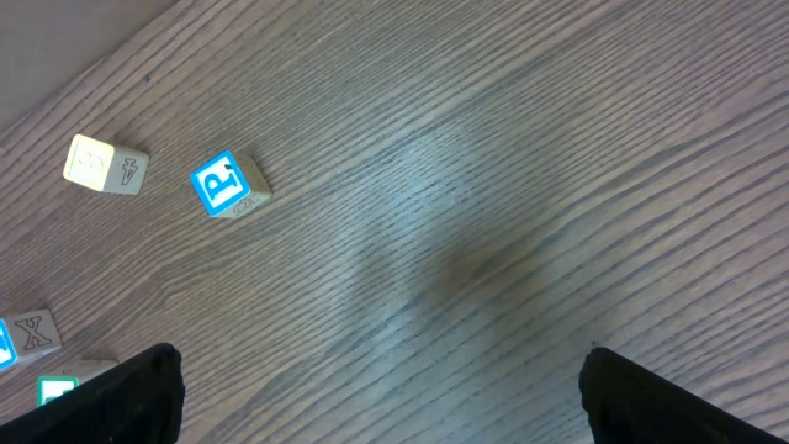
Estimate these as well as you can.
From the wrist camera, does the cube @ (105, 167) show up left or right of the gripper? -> Left
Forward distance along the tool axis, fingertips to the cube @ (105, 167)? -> 163 millimeters
